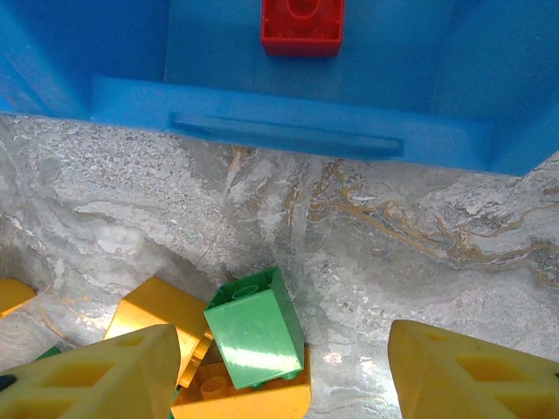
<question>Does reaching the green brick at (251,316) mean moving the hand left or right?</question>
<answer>Left.</answer>
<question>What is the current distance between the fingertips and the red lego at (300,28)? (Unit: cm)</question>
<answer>11.6 cm.</answer>
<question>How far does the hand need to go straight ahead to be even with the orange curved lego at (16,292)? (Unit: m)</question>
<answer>0.071 m.</answer>
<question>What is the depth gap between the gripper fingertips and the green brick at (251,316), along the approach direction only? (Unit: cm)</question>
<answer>4.0 cm.</answer>
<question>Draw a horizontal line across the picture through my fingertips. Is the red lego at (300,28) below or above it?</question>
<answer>Above.</answer>
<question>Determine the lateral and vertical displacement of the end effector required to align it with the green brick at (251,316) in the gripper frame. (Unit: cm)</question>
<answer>1.3 cm to the left, 2.9 cm down.</answer>
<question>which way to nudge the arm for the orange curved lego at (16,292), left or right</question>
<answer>Left.</answer>
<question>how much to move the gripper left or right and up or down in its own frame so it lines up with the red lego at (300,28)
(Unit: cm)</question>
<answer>0.7 cm to the right, 8.0 cm up.</answer>
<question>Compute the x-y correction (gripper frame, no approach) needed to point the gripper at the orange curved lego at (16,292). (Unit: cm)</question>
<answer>13.8 cm to the left, 4.2 cm down.</answer>
